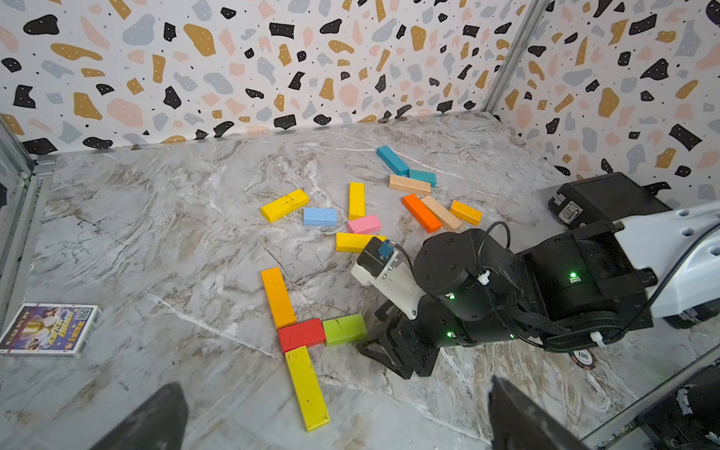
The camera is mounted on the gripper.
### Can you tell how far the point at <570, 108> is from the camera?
33.2 in or so.

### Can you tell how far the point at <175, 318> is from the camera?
15.8 in or so.

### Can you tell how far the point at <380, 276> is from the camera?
13.6 in or so.

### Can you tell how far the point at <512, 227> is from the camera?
25.7 in or so.

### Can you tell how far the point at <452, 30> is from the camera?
31.0 in or so.

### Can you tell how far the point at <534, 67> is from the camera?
35.5 in or so.

